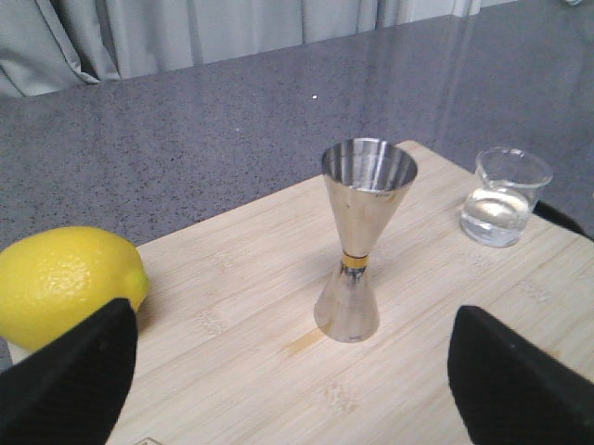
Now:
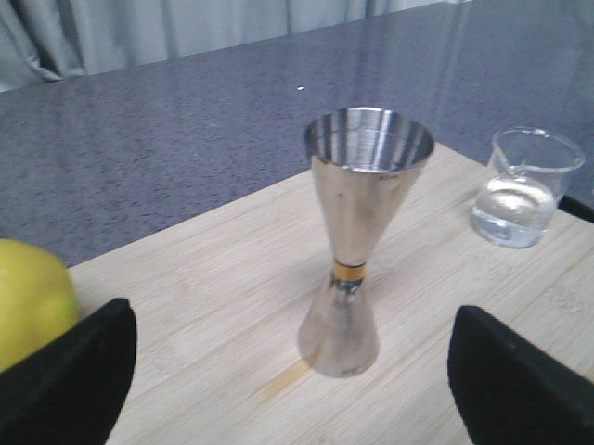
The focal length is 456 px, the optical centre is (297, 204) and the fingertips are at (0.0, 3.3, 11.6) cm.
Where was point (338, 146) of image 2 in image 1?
[346, 167]
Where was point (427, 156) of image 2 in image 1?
[413, 178]
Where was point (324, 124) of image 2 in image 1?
[335, 151]
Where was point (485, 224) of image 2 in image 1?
[472, 226]
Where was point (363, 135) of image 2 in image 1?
[365, 159]
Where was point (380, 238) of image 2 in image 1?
[379, 237]
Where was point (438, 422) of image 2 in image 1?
[424, 378]
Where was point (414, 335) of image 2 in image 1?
[408, 313]
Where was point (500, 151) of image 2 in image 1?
[482, 168]
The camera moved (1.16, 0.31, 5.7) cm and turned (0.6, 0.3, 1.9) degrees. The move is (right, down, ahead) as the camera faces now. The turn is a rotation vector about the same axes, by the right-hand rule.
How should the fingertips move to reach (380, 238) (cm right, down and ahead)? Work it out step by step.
Same point in image 1: (379, 237)
Lens distortion: small
Without the rotation = (379, 237) rotated by (-0.6, -0.3, -1.9) degrees = (378, 239)
Shift in x = 378 - 380 = -2 px, too small to triangulate
Depth by eye ≈ 18.5 cm
Right of the camera = (x - centre x) × depth / focal length = (380 - 297) × 18.5 / 456 = 3.4 cm
Down from the camera = (y - centre y) × depth / focal length = (238 - 204) × 18.5 / 456 = 1.4 cm
Offset = (right, down, depth) - fingertips = (3.4, 1.4, 18.5) - (0.0, 3.3, 11.6) = (3.4, -1.9, 6.9) cm
Would the fingertips close on that exact spot? no
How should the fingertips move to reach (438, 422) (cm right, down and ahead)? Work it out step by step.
Same point in image 1: (424, 378)
Lens distortion: small
Without the rotation = (424, 378) rotated by (-0.6, -0.3, -1.9) degrees = (428, 379)
Shift in y = 379 - 422 = -43 px
Pixels from centre = 379 - 204 = 175 px
Depth = (focal length × move down - pixels from centre × move ahead) / shift = (456 × 0.31 - 175 × 5.7) / (-43) = (141.36 - 997.5) / (-43) = -856.14 / (-43) = 19.9 cm
Right of the camera = (x - centre x) × depth / focal length = (438 - 297) × 19.9 / 456 = 6.2 cm
Down from the camera = (y - centre y) × depth / focal length = (422 - 204) × 19.9 / 456 = 9.5 cm
Offset = (right, down, depth) - fingertips = (6.2, 9.5, 19.9) - (0.0, 3.3, 11.6) = (6.2, 6.2, 8.3) cm
Would the fingertips close on that exact spot? no
